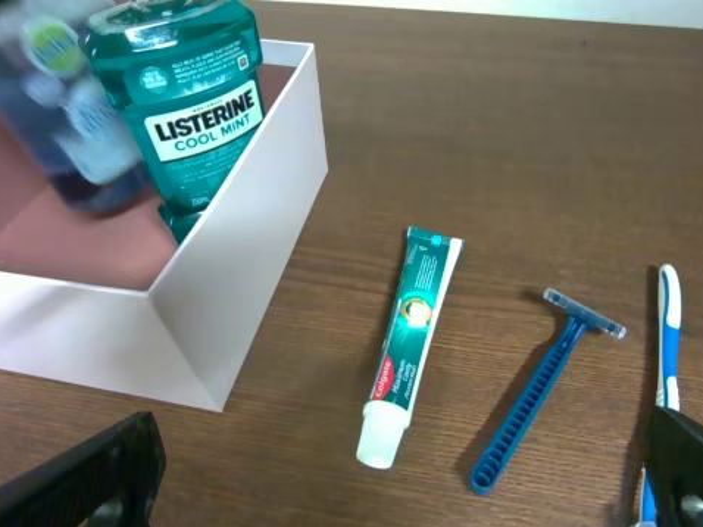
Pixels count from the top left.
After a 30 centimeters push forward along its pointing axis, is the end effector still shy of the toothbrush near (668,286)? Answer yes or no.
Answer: No.
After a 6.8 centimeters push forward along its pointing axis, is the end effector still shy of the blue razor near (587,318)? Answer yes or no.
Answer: Yes.
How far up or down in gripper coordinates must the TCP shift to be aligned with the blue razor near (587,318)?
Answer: Down: 6.1 centimeters.
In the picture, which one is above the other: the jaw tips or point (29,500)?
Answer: The jaw tips.
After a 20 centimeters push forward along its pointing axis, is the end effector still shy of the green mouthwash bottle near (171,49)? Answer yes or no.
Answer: No.
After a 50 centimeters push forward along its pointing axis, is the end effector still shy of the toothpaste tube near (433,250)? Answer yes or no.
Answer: No.
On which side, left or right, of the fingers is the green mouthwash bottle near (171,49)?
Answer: Left.
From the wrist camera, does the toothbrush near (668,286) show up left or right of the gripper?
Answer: Right.
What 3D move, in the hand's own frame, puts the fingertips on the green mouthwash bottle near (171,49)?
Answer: Left: 9.6 centimeters, up: 7.0 centimeters and forward: 15.2 centimeters.
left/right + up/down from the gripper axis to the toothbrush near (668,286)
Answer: Right: 15.5 centimeters and down: 5.2 centimeters.
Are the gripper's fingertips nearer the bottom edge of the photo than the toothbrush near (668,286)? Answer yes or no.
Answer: Yes.
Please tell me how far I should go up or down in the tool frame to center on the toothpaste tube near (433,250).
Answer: Down: 4.0 centimeters.
